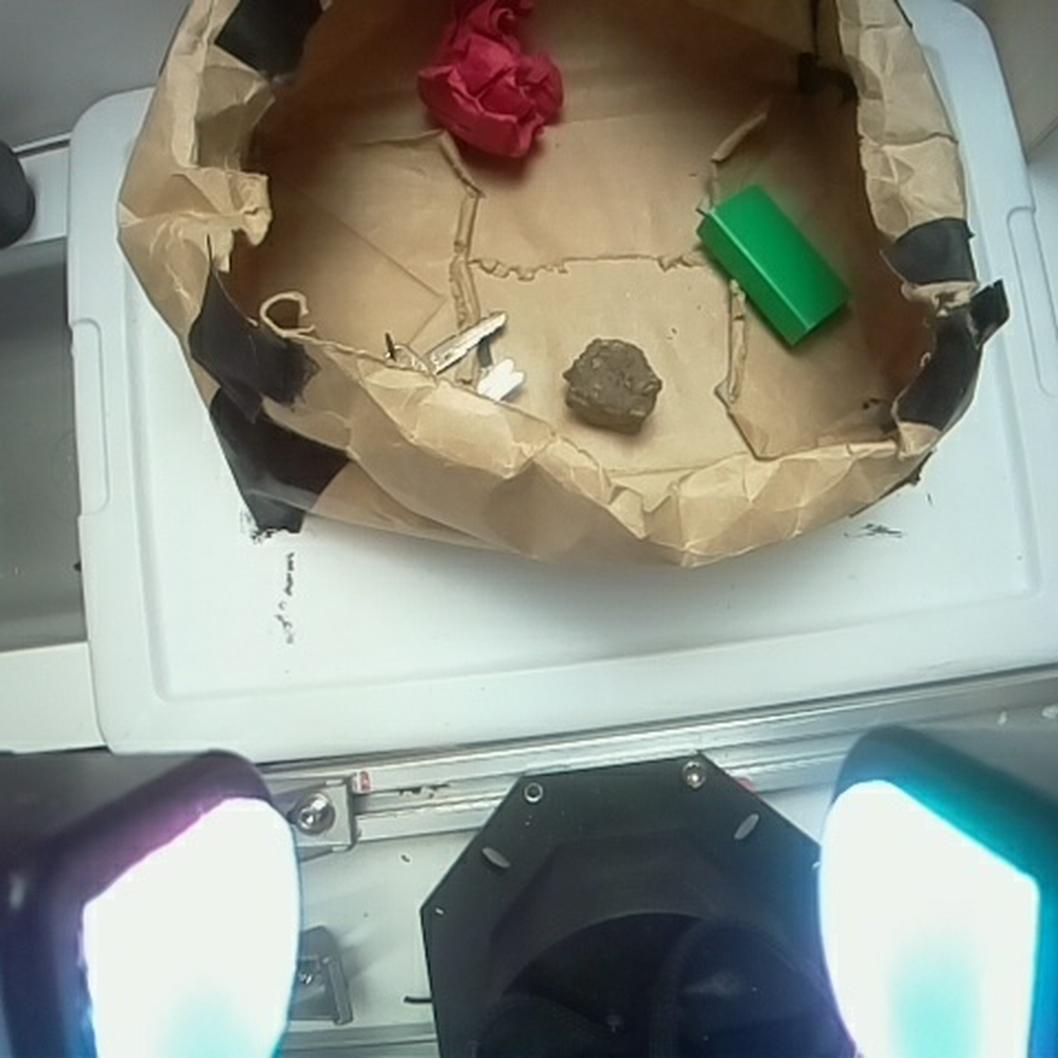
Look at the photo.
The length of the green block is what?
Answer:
6.3 centimeters.
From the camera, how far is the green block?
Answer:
27.7 centimeters.
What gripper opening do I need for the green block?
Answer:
3.2 centimeters.
